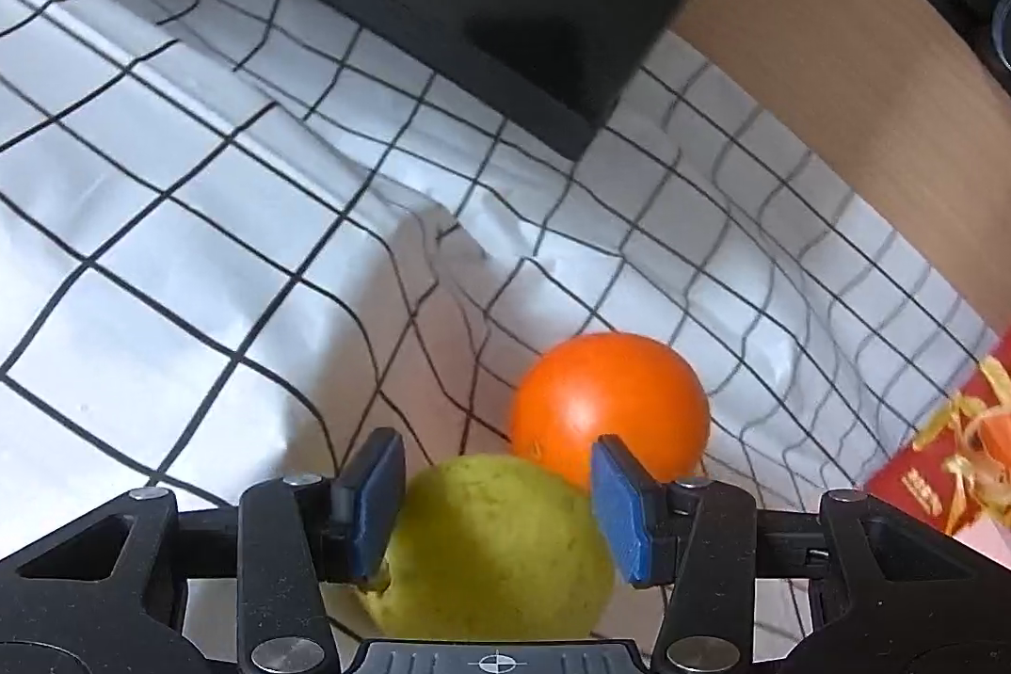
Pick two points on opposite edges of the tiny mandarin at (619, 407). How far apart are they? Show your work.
True size: about 7.5 cm
Opposite edges: (510, 418), (707, 400)
Size in the image = sqrt((707 - 510)^2 + (418 - 400)^2) = 198 px
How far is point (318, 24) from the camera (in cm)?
35.7
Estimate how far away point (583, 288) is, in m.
0.369
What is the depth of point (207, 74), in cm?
24.0
